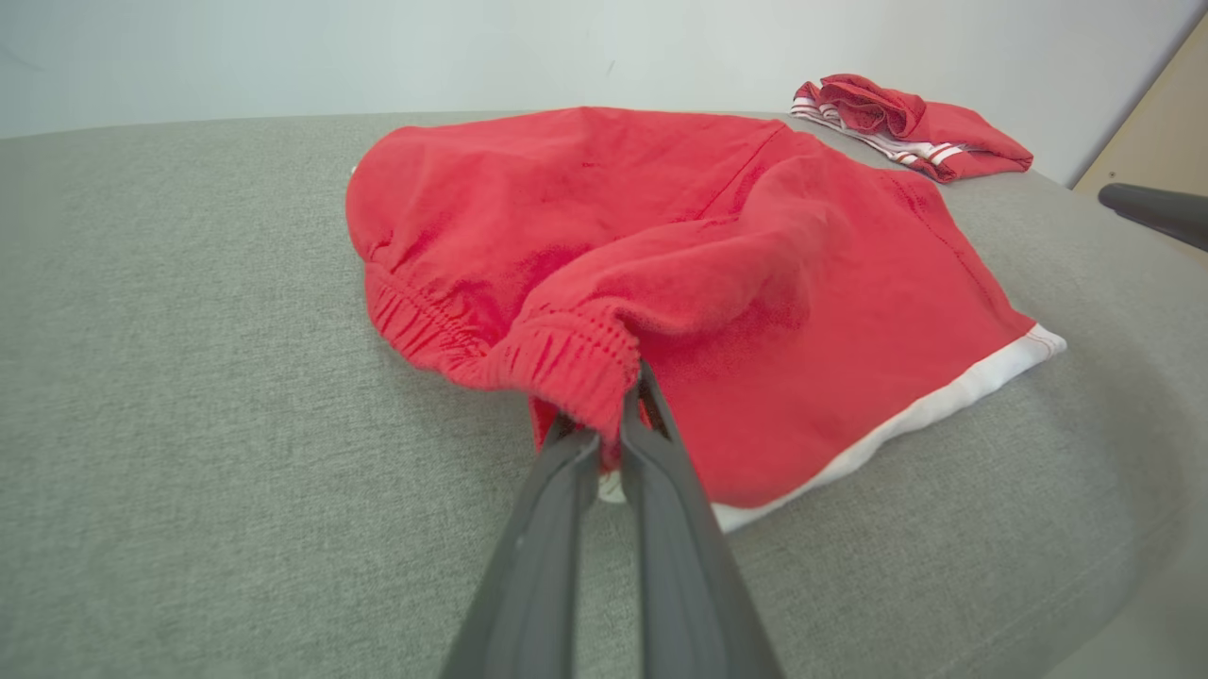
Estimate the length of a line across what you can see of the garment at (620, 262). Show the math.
Physical size: about 26.1 cm
Endpoints: (369, 152), (954, 410)
Size in the image = sqrt((954 - 369)^2 + (410 - 152)^2) = 639 px
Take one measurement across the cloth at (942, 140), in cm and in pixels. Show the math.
Physical size: about 19.2 cm
Endpoints: (822, 85), (1010, 171)
Size in the image = sqrt((1010 - 822)^2 + (171 - 85)^2) = 207 px
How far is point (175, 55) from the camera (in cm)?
39.2
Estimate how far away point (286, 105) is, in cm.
44.8
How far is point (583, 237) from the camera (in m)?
0.17
